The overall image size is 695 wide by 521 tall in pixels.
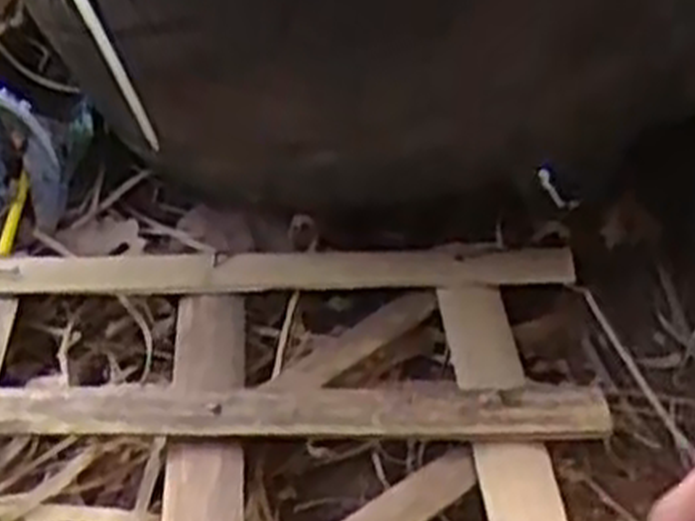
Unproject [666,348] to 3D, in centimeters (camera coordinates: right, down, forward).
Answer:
(17.0, 4.7, 65.2)

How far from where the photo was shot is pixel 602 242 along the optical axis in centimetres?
70.7

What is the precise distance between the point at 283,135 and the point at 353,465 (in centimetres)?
15.6

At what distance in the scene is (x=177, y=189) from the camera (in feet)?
2.308

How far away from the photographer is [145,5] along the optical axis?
543mm

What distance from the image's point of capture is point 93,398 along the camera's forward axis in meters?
0.520

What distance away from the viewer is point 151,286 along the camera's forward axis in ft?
2.013

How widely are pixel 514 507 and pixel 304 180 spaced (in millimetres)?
192

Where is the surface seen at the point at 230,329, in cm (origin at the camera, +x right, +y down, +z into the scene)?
(-5.8, 3.4, 59.6)

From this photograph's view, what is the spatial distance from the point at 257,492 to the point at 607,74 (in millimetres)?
236

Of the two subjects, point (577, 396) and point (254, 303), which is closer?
point (577, 396)

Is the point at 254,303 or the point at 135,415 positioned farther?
the point at 254,303

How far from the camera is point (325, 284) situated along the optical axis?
62.0 cm

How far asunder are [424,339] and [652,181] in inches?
6.29

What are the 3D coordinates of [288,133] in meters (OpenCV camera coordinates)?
(-0.028, -0.059, 0.564)

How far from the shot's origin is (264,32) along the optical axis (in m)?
0.538

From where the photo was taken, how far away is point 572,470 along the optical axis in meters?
0.571

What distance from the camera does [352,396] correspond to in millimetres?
529

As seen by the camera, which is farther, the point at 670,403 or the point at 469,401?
the point at 670,403

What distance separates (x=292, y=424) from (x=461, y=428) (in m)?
0.073

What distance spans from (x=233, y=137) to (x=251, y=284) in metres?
0.081
